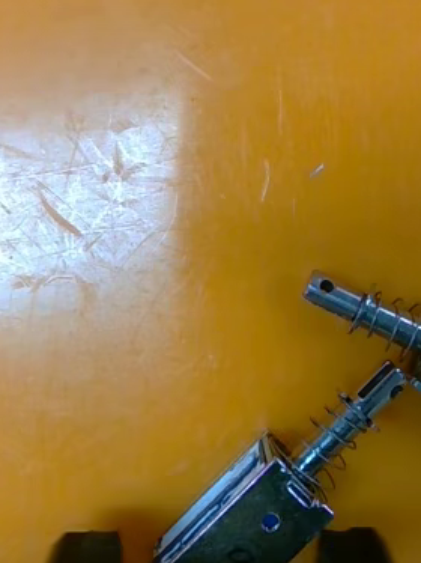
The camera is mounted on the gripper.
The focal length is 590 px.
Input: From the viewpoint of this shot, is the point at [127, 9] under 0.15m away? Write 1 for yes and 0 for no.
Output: 1
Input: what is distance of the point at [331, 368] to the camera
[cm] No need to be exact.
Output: 11cm or so.
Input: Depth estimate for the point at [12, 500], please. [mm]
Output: Around 112mm.
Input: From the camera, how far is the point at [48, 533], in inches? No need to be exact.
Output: Close to 4in.
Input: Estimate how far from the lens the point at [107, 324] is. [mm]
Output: The depth is 108mm.
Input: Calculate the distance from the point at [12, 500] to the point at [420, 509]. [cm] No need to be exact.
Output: Just about 8cm.
